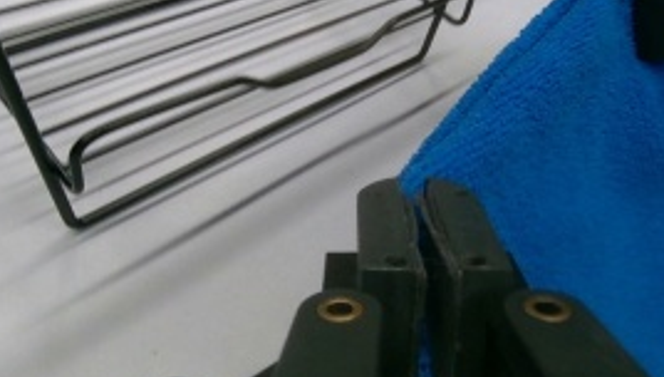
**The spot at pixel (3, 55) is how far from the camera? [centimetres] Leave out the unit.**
13.8

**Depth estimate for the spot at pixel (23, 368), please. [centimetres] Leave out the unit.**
16.8

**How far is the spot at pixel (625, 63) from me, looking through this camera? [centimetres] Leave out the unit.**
16.3

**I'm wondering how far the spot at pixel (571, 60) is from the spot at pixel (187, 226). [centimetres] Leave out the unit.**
14.6

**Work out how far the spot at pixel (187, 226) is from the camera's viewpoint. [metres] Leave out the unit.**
0.209

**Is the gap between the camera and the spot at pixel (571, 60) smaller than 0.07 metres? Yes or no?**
no

